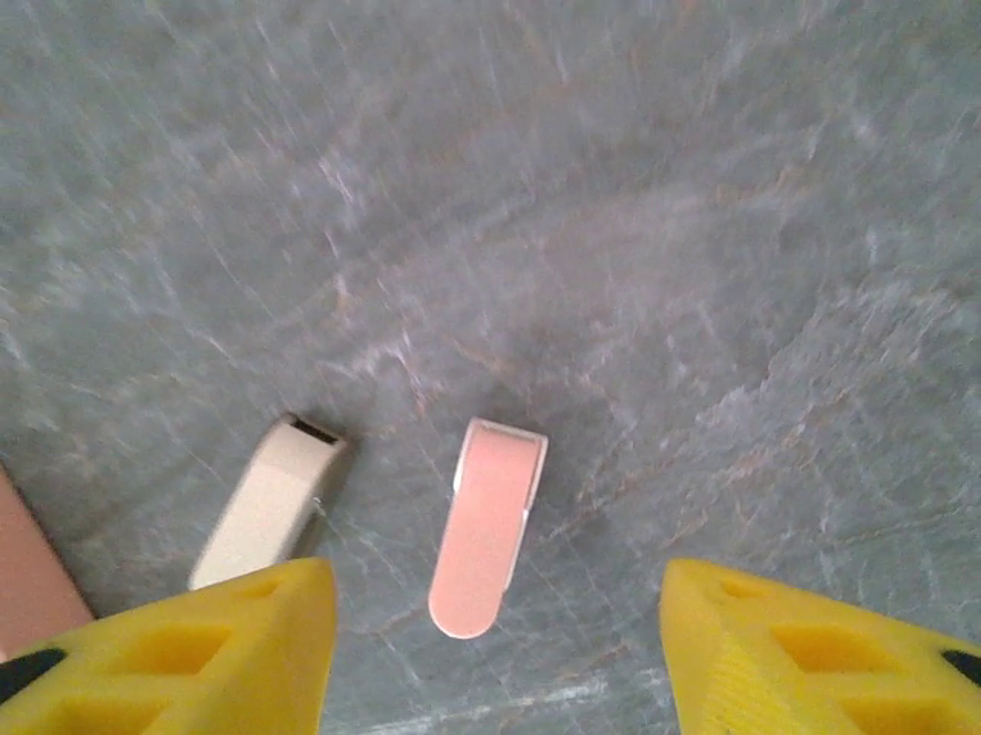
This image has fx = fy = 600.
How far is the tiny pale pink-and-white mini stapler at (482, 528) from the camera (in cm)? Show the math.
Physical size ≈ 6.8 cm
Endpoints: (453, 635), (510, 427)
Size in pixels = √((510 − 453)² + (635 − 427)²) = 216 px
Depth = focal length × physical size ÷ size in pixels = 600 × 6.8 ÷ 216 = 18.9 cm
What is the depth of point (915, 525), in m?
0.21
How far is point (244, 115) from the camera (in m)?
0.23
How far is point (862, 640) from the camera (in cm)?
6.7
